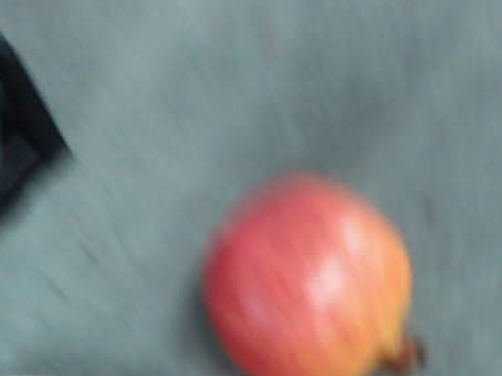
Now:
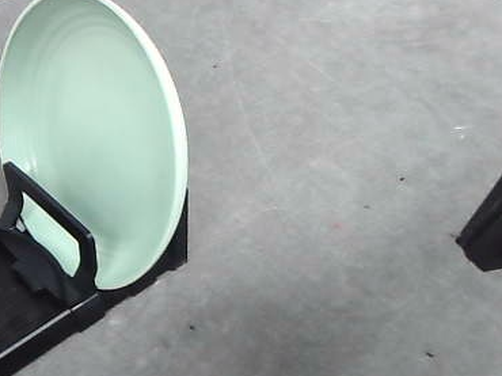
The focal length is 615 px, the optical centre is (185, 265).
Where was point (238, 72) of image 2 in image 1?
out of view
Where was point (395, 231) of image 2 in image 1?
[361, 31]
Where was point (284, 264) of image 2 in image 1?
[205, 120]
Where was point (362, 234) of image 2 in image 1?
[314, 47]
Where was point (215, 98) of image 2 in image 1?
out of view
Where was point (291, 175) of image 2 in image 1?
out of view
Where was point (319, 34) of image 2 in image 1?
out of view
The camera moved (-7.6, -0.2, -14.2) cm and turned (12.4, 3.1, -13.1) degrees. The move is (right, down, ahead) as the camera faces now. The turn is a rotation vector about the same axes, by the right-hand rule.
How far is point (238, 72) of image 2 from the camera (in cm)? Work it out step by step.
In image 1: out of view, so can't triangulate
Depth ~ 66.2 cm
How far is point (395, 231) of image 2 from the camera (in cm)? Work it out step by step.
In image 1: (361, 31)
Lens distortion: small
Corrected for the turn = (361, 31) rotated by (-12.4, -3.1, 13.1) degrees = (349, 214)
Shift in x = 349 - 395 = -46 px
Pixels from centre = 349 - 185 = 164 px
Depth = (focal length * move right - pixels from centre * move ahead) / shift = (615 * (-7.6) - 164 * (-14.2)) / (-46) = (-4674 - (-2328.8)) / (-46) = -2345.2 / (-46) = 51.0 cm
